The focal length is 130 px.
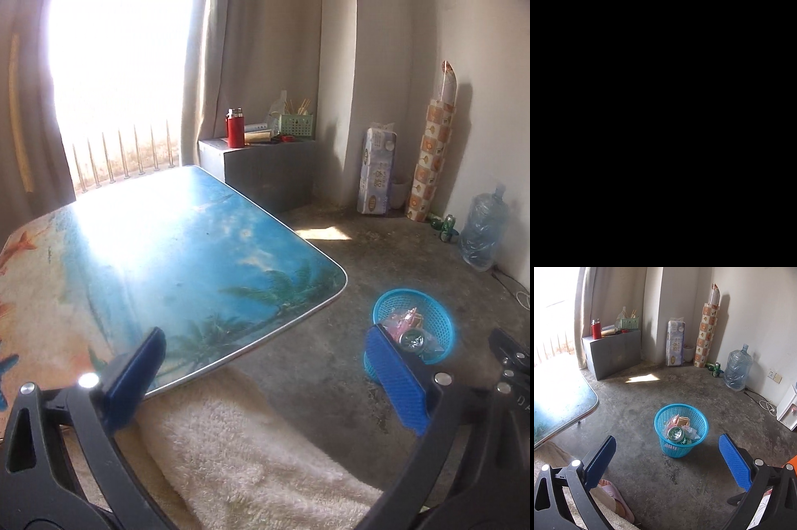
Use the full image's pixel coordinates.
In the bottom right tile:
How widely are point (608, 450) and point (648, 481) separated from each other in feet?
1.853

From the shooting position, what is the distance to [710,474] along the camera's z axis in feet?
1.852

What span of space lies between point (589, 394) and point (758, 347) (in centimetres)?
148.2

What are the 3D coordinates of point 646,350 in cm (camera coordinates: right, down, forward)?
(-22.8, -57.5, 144.5)

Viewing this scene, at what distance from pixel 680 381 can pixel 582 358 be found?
3.749 feet

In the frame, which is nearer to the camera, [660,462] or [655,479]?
[655,479]

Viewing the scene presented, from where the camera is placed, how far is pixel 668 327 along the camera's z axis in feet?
4.000

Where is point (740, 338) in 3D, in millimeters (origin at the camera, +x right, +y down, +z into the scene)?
(819, -670, 1128)

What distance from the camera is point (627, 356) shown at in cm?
123.9

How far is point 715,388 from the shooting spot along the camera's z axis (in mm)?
1178

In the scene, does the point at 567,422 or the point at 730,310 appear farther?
the point at 730,310

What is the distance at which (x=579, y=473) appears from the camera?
0.192ft

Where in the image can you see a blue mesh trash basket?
(681,450)

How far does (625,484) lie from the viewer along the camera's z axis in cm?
49.9

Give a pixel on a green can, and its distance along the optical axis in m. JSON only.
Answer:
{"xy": [675, 434], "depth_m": 0.489}

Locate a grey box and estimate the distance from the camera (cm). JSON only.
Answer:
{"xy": [614, 355], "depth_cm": 112.2}

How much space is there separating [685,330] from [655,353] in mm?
499

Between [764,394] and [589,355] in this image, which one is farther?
[764,394]

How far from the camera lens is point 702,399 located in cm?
103.9

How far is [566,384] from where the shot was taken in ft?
1.026
